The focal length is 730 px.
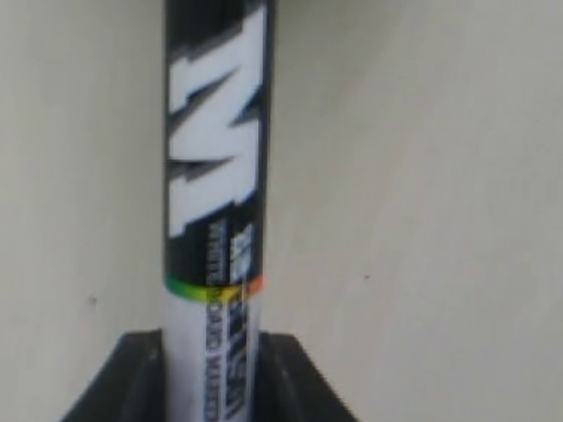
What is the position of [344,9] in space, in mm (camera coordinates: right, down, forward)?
(12, -38, 141)

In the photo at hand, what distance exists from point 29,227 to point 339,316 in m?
0.07

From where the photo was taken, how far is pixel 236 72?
85 millimetres

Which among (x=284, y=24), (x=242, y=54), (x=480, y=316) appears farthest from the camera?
(x=480, y=316)

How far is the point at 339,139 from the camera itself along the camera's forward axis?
0.492 feet

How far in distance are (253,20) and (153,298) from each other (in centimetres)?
9.1

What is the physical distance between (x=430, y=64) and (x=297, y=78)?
0.03m

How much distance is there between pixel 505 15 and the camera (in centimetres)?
14.3

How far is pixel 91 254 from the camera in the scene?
0.16 meters

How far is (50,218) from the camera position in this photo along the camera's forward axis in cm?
15.4

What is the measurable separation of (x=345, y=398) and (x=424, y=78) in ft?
0.24

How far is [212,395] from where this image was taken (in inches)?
3.86

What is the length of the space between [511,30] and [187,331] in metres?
0.09

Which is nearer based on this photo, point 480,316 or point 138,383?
point 138,383

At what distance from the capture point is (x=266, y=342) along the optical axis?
0.353ft

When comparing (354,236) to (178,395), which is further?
(354,236)

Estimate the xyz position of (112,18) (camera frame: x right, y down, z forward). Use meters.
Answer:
(-0.033, -0.037, 0.139)

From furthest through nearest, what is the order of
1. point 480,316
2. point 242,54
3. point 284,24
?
1. point 480,316
2. point 284,24
3. point 242,54

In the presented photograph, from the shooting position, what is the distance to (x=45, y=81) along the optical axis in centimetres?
14.3

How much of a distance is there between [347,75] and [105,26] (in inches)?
1.90

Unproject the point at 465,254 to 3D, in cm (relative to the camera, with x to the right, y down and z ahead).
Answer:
(3.8, 0.9, 16.0)

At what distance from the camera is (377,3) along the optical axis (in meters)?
0.14
